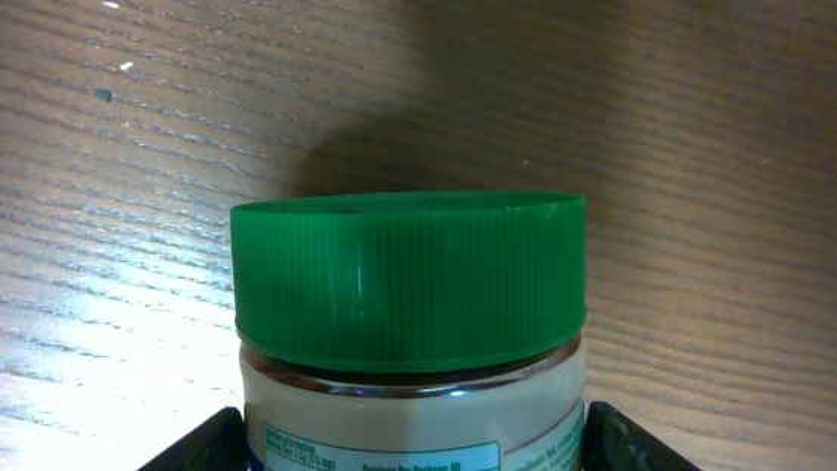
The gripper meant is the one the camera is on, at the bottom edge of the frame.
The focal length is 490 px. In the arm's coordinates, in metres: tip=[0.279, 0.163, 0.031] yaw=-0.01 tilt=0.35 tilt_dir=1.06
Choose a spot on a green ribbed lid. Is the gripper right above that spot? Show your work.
Green ribbed lid: at (397, 282)
Spot straight below the gripper: (406, 450)
Error right in the picture ≈ -0.005 m
Error up in the picture ≈ 0.036 m
Picture right, in the arm's axes = (cos(yaw), sin(yaw)) = (cos(-0.01), sin(-0.01)) = (1.000, -0.010)
Picture up, in the arm's axes = (-sin(yaw), cos(yaw)) = (0.010, 1.000)
Move = error right × picture right + error up × picture up = -0.005 × (1.000, -0.010) + 0.036 × (0.010, 1.000) = (-0.005, 0.036) m
Target = tip + move = (0.279, 0.163) + (-0.005, 0.036) = (0.274, 0.199) m
Distance to move = √((-0.005)² + 0.036²) = 0.036 m
Lined up (within 0.02 m)? 0.036 ≥ 0.02, so no
